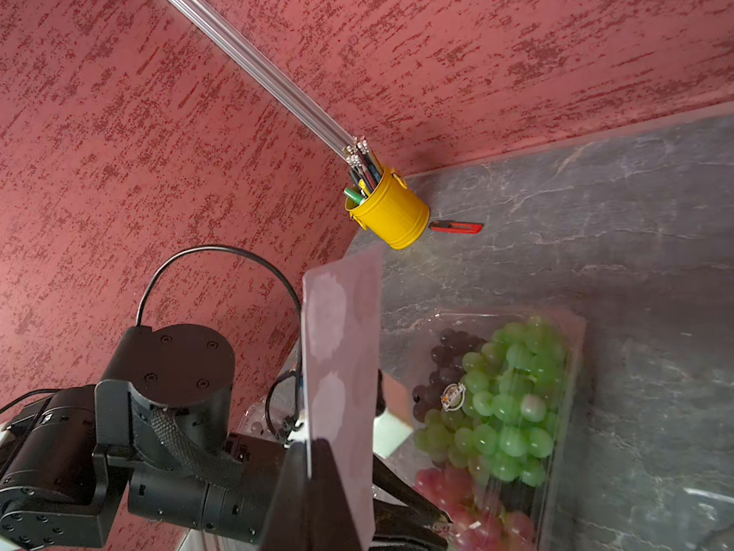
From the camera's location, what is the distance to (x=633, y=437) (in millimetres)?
325

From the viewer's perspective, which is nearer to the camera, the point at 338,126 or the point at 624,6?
the point at 624,6

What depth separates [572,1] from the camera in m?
0.393

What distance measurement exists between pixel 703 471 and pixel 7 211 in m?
0.873

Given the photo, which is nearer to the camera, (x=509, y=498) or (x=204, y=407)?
(x=204, y=407)

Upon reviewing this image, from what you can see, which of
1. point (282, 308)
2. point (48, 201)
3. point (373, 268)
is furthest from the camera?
point (282, 308)

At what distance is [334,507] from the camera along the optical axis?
7.5 centimetres

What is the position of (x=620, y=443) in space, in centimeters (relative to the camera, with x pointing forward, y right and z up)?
(32.9, 18.8, -11.7)

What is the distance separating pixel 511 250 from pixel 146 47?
69.5 cm

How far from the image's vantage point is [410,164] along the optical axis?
0.803 meters

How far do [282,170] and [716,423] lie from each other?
0.697m

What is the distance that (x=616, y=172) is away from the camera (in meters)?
0.452

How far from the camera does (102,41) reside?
57.2cm

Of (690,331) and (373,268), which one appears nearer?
(373,268)

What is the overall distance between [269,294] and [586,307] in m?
0.564

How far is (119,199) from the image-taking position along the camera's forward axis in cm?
61.0

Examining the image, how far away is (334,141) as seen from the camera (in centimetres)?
80.8

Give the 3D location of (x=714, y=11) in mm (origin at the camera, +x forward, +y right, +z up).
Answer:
(360, 289, 210)

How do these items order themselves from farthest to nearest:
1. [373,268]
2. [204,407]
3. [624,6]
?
[624,6] > [204,407] > [373,268]

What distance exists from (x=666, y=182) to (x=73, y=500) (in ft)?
1.775

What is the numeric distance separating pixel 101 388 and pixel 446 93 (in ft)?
1.861

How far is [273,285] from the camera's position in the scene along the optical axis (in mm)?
783

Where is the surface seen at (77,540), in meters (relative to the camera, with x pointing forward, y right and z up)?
(0.205, -0.175, -0.149)
